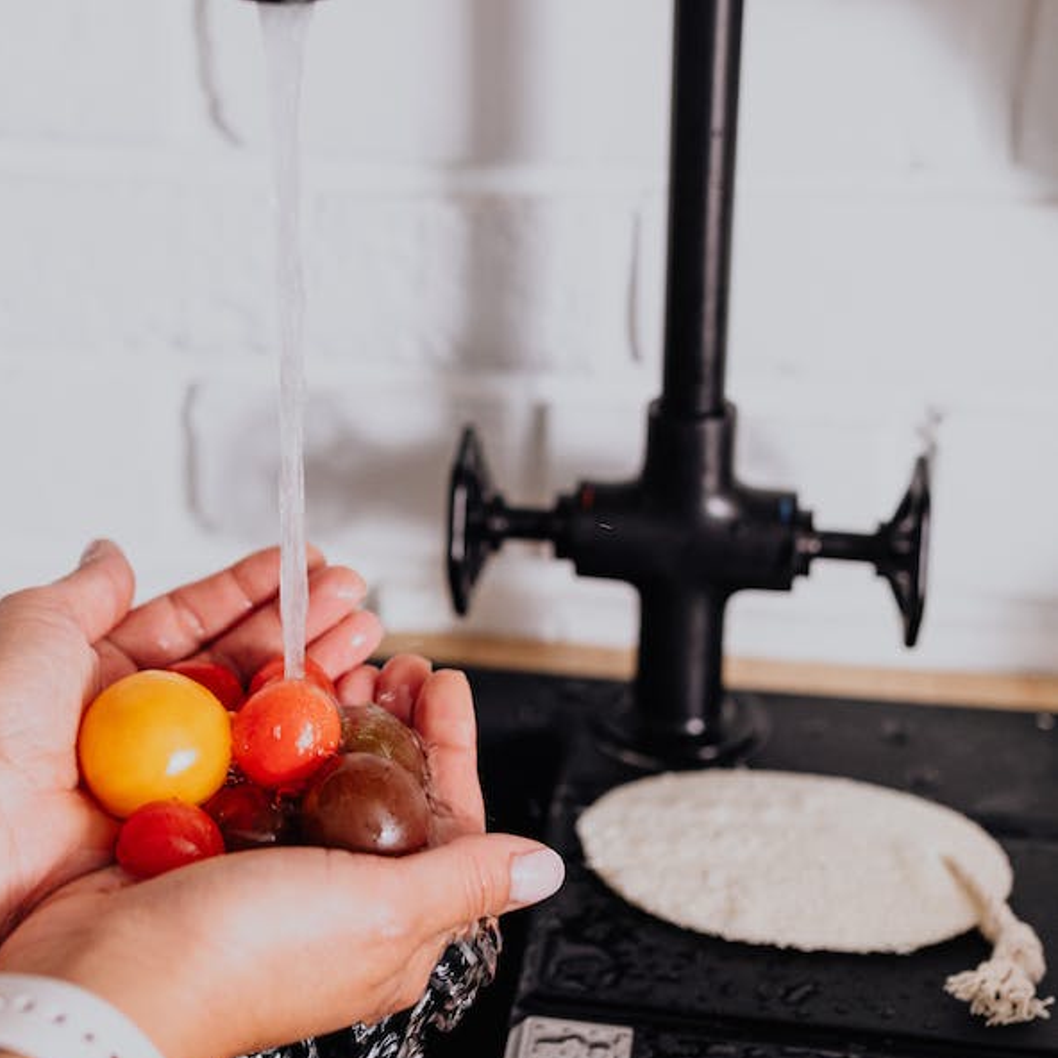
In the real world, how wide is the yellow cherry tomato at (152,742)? Roughly 1.4in
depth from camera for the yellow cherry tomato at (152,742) Roughly 33.3in
